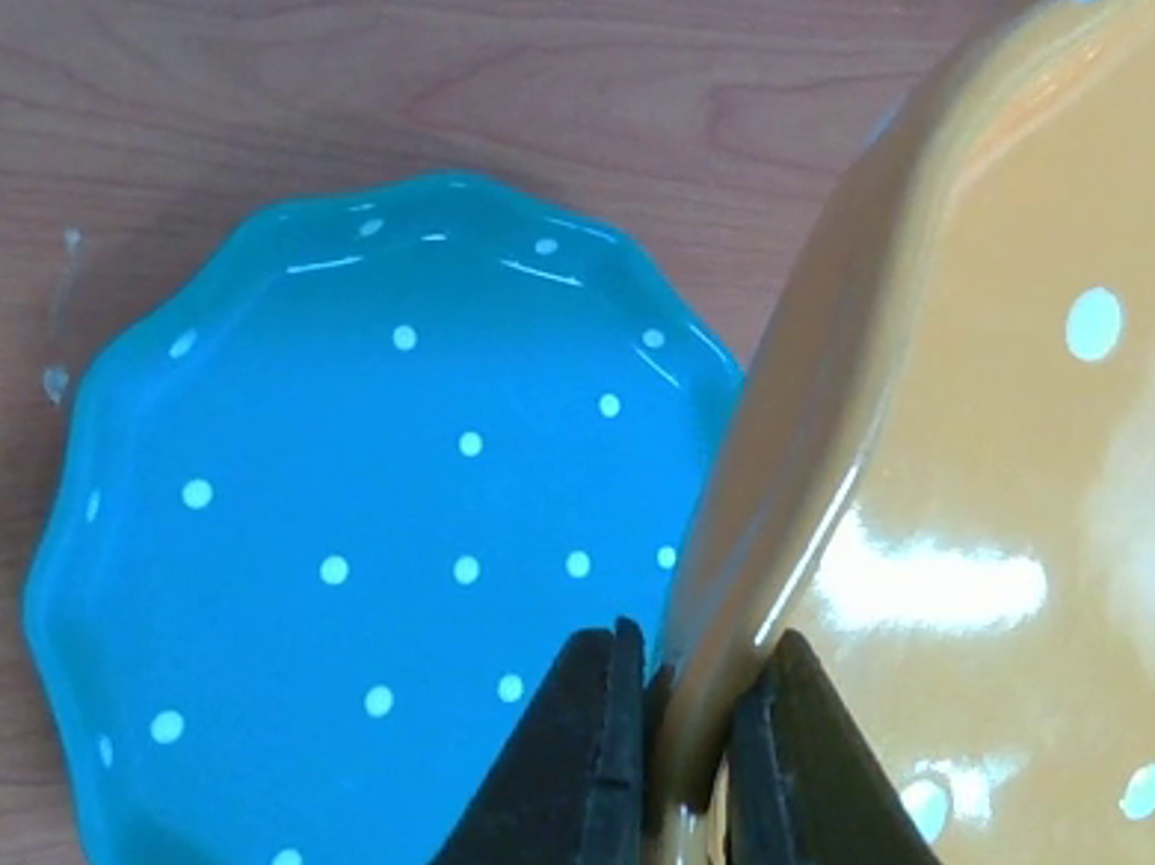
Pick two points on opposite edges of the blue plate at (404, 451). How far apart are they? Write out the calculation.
Real size ≈ 18.5 cm
Edges: (77, 806), (621, 236)
Size in the image = √((621 − 77)² + (806 − 236)²) = 788 px
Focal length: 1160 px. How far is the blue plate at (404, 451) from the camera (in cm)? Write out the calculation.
Distance from the camera = focal length × real size / size in the image = 1160 × 18.5 / 788 = 27.2 cm
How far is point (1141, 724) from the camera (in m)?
0.133
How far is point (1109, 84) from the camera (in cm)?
11.4
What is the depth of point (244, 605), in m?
0.268
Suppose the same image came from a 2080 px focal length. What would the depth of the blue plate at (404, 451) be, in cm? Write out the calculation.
Distance from the camera = focal length × real size / size in the image = 2080 × 18.5 / 788 = 48.8 cm
